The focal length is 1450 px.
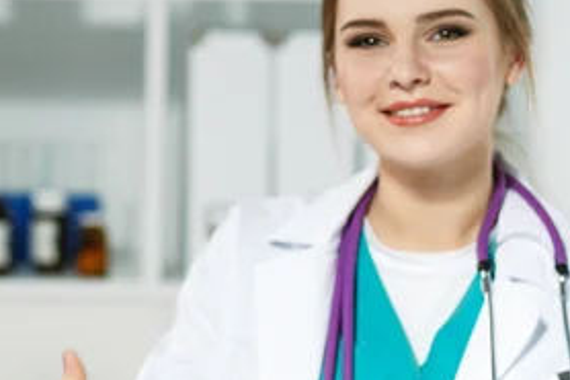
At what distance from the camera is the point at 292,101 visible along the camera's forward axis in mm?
2689

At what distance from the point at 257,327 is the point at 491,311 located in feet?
0.94

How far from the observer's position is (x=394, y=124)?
5.77 feet

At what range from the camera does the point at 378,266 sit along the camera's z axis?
6.01 ft

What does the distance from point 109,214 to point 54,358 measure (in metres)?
0.50

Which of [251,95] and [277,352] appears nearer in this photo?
[277,352]

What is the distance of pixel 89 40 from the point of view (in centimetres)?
309

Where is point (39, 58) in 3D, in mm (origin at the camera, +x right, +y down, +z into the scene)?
(-520, -279, 3081)

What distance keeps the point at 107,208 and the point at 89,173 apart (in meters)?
0.08

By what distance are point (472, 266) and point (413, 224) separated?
0.09 meters

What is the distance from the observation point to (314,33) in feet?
8.96

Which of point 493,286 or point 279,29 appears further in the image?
point 279,29

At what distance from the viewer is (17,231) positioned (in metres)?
2.90

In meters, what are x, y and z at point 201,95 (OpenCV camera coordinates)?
(-0.15, -0.17, 2.68)

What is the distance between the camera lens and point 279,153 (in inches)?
106

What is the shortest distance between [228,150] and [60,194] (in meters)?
0.38

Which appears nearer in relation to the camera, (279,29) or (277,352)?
(277,352)

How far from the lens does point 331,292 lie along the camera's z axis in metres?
1.80

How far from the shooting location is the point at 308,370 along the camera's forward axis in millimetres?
1746

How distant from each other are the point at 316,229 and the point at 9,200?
119cm

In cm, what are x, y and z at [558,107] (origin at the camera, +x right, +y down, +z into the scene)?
(57, -17, 305)
